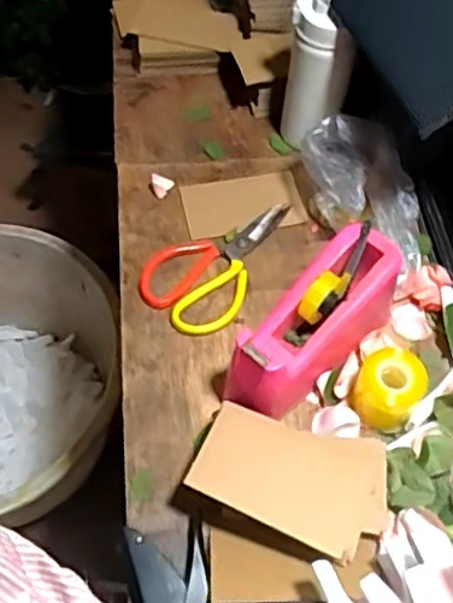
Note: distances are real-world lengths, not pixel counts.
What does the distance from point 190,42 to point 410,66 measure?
329 millimetres

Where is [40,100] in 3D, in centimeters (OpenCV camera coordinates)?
(-52.2, -56.6, 189.6)

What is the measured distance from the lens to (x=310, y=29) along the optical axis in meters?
0.715

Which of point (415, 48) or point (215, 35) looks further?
point (215, 35)

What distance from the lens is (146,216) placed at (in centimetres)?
78.2

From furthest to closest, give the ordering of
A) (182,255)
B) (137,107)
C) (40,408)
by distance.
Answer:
(40,408), (137,107), (182,255)

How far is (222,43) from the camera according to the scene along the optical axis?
2.957 feet

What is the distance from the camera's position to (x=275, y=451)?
23.44 inches

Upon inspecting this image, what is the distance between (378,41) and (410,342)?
31.7cm

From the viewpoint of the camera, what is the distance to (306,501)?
57.7 cm

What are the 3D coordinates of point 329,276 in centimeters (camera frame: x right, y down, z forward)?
(9.6, -2.4, 63.8)

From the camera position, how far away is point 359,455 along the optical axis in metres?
0.619

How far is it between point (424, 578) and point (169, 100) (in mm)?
635

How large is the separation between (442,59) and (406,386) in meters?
0.336

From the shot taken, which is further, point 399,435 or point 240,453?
point 399,435

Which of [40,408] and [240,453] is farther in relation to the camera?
[40,408]

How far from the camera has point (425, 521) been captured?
0.595 meters

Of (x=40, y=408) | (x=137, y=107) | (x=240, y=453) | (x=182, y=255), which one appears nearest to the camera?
(x=240, y=453)

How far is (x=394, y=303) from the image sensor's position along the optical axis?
28.72 inches

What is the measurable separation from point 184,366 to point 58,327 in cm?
82.2

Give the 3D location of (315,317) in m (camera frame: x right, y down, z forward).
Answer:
(0.083, 0.014, 0.644)

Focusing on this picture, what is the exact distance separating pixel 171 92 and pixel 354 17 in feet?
0.899

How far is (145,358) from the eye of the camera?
0.701 meters
